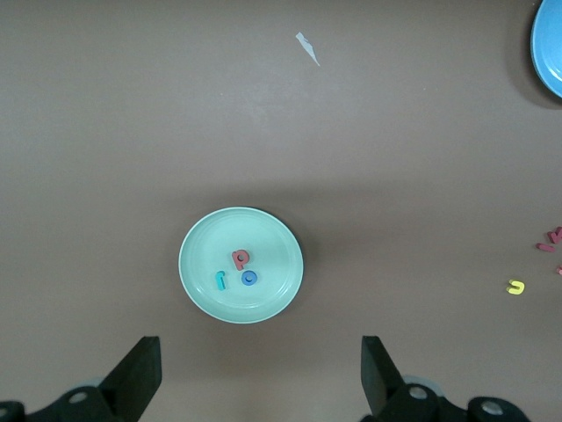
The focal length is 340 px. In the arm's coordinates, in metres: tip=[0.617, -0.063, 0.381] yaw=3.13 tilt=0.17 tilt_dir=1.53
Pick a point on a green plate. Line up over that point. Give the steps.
Green plate: at (231, 299)
Where the gripper would land: (278, 192)
Offset right in the picture ≈ -0.083 m
Offset up in the picture ≈ -0.177 m
Picture right, in the arm's axes = (cos(yaw), sin(yaw)) = (cos(3.13), sin(3.13)) = (-1.000, 0.012)
Picture up, in the arm's axes = (-sin(yaw), cos(yaw)) = (-0.012, -1.000)
Move = offset right × picture right + offset up × picture up = -0.083 × (-1.000, 0.012) + (-0.177) × (-0.012, -1.000) = (0.085, 0.176) m
Goal = tip + move = (0.617, -0.063) + (0.085, 0.176) = (0.702, 0.113) m
Length of the move = √(0.085² + 0.176²) = 0.195 m
Lined up before moving (within 0.02 m)? 0.195 ≥ 0.02, so no
